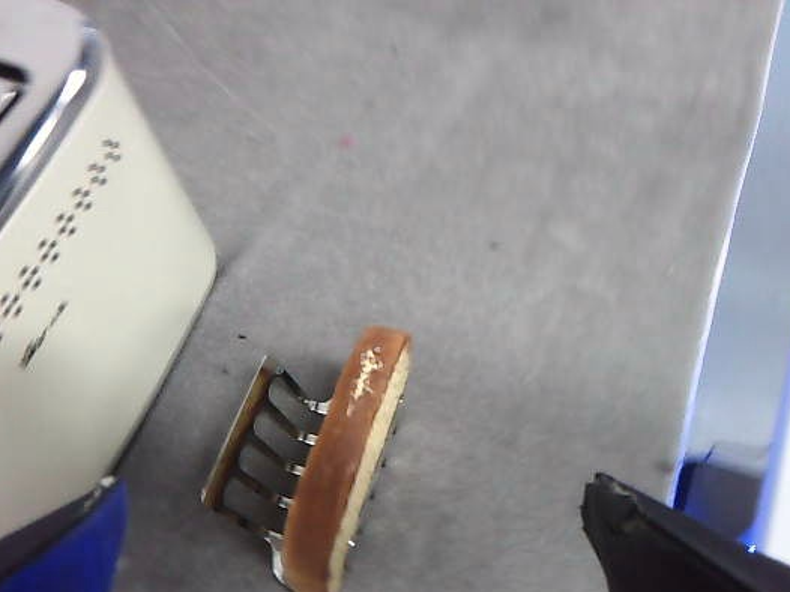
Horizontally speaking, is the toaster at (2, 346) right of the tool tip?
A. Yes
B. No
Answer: B
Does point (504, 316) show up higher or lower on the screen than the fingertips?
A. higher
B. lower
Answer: A
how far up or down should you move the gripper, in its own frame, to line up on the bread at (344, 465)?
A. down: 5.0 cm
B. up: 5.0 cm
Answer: A
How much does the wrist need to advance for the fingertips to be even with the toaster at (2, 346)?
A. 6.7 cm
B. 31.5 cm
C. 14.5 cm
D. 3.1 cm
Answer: C
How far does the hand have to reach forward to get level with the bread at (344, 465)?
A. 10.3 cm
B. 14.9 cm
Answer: A
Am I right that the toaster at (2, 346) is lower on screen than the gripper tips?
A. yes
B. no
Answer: B
